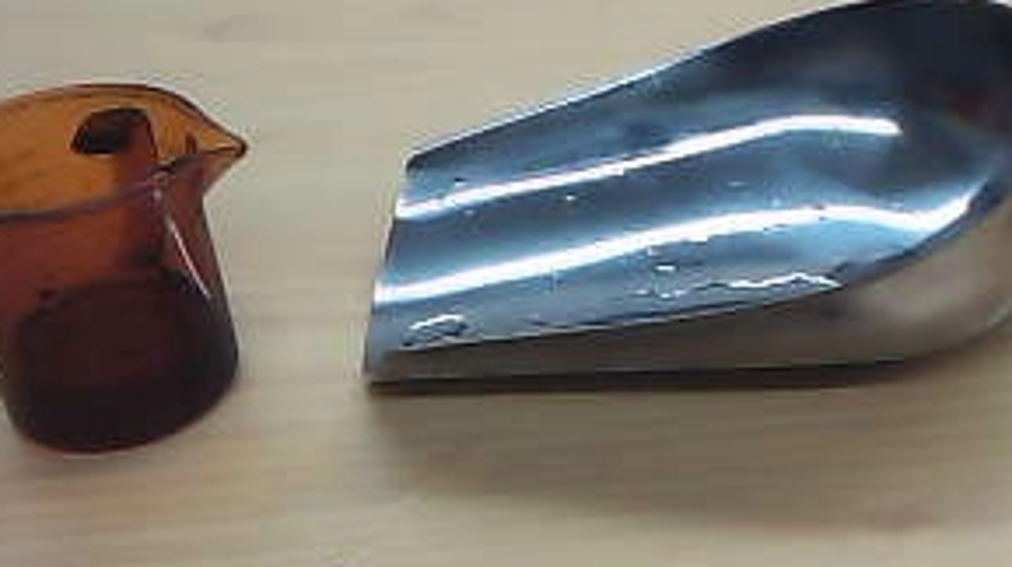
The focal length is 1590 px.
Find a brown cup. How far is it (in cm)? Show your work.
Position in the image: (78, 264)
Opposite edges: (21, 96), (202, 412)
Span in pixels = sqrt((202 - 21)**2 + (412 - 96)**2) = 364 px
Physical span ~ 7.8 cm
Depth = focal length * physical span / span in pixels = 1590 * 7.8 / 364 = 34.1 cm
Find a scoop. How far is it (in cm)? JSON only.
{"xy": [761, 183], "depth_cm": 38.0}
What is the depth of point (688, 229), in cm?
36.9
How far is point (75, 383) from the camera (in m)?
0.335
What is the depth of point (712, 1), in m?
0.527
